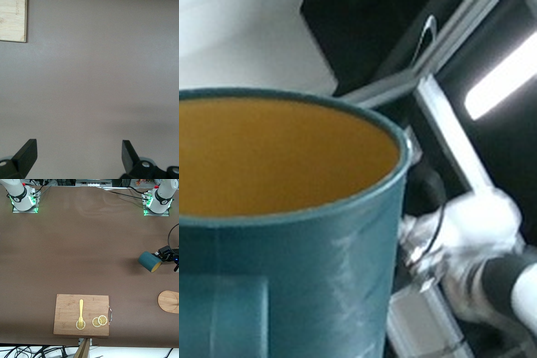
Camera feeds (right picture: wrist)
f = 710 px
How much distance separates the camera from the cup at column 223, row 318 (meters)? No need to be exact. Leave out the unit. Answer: 0.12
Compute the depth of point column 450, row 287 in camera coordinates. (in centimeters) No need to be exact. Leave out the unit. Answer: 121
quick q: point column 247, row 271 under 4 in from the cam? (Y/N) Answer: N
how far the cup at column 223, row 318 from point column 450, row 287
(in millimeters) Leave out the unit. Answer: 1116
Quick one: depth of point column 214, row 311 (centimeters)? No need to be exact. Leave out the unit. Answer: 12
